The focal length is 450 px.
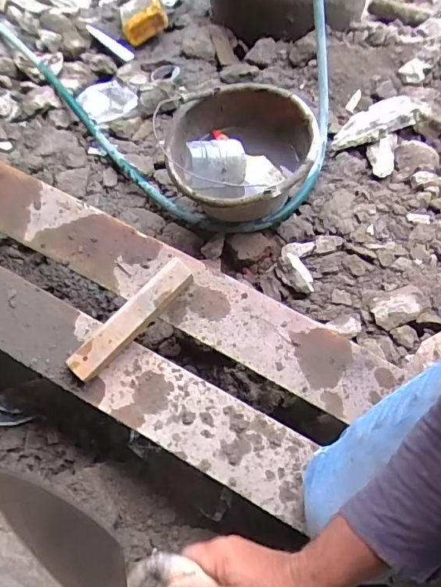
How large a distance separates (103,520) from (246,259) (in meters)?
0.524

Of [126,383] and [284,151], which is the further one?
[284,151]

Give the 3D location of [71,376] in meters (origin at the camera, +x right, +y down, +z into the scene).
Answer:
(-0.221, 0.123, 0.668)

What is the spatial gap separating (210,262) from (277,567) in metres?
0.610

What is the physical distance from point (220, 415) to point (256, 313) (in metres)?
0.160

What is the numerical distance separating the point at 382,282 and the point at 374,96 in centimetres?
56.2

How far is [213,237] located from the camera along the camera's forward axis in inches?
37.36

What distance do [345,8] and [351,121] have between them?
1.347 feet

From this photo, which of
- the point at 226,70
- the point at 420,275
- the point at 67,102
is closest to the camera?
the point at 420,275

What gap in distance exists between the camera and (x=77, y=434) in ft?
2.599

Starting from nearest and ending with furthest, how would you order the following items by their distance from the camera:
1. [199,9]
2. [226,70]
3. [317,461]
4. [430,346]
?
[317,461]
[430,346]
[226,70]
[199,9]

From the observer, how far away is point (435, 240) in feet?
2.867

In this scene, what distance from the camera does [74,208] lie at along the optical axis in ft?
2.443

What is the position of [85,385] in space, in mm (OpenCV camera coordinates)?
(-198, 135, 664)

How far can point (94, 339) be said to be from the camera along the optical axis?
0.657 meters

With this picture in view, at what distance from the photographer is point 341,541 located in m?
0.394

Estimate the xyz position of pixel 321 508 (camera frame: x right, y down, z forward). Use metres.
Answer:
(0.115, 0.245, 0.514)

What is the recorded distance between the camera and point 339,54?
1.164 m

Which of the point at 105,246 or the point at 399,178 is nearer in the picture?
the point at 105,246

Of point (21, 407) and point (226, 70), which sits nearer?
point (21, 407)

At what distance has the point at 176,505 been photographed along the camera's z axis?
73.9cm

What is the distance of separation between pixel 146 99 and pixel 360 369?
0.856m

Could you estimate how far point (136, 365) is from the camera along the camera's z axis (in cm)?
68.2
